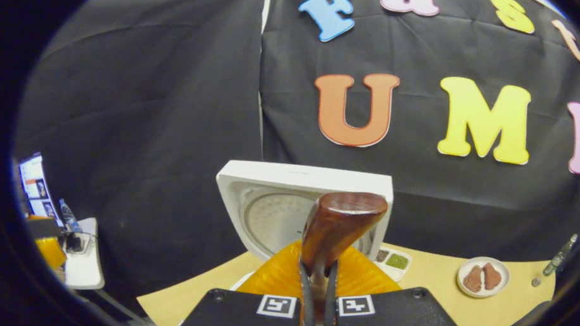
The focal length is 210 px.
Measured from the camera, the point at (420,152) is 57.8 cm away.
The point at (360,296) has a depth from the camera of 6.3 cm.
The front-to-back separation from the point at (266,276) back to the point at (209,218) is 78.9 cm.
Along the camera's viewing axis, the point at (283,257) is 11.9 cm out.
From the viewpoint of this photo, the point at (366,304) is 5.8 cm away.
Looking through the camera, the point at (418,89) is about 54.7 cm away.
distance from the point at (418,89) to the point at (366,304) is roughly 72.5 cm
